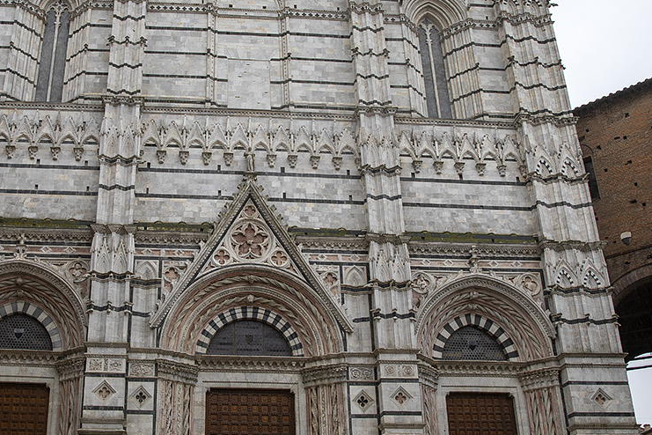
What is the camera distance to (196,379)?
18.6 metres

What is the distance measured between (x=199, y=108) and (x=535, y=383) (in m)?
10.5

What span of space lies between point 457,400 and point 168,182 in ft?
28.1

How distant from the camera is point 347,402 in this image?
60.3 feet

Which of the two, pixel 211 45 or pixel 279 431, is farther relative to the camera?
pixel 211 45

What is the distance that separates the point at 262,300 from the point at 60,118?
22.7 feet

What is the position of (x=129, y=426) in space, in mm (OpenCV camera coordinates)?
(-4163, 4445, 17202)

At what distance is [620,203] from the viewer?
25590mm

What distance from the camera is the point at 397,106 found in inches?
874

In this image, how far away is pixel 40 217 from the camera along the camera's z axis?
19.1 metres

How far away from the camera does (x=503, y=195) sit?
21663mm

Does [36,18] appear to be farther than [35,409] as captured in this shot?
Yes

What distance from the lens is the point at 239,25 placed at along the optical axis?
23063 millimetres

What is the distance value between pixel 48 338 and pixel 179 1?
33.5ft

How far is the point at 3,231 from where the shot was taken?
60.9 ft

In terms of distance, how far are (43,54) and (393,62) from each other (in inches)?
383

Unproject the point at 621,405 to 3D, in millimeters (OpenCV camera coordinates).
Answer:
(6471, 4153, 19269)

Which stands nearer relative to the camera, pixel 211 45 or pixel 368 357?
pixel 368 357

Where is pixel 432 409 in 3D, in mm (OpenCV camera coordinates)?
(2365, 4324, 19145)

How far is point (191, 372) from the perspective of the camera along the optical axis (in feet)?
60.6

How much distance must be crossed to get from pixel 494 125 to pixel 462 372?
22.2 ft
